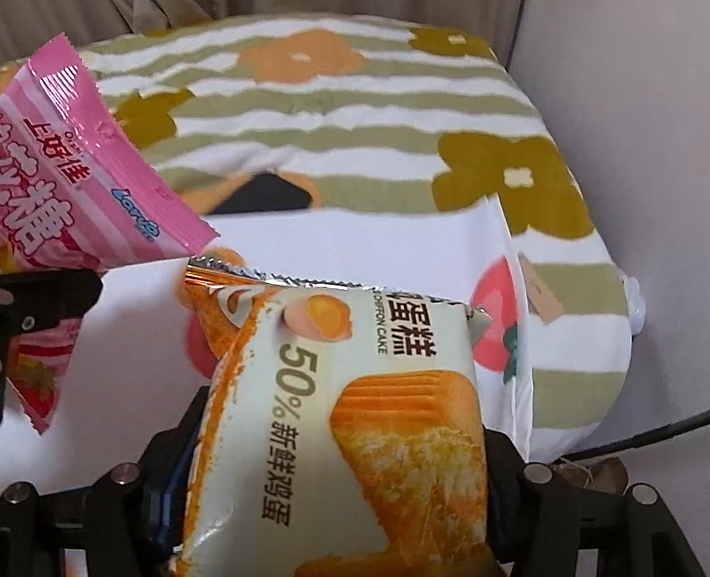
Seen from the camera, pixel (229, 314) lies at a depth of 11 cm.
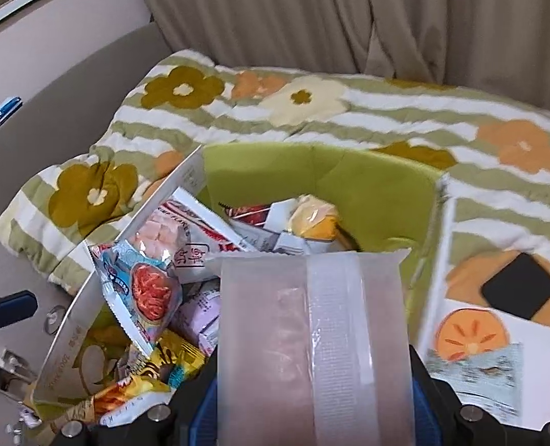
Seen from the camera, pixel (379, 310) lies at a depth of 9 cm.
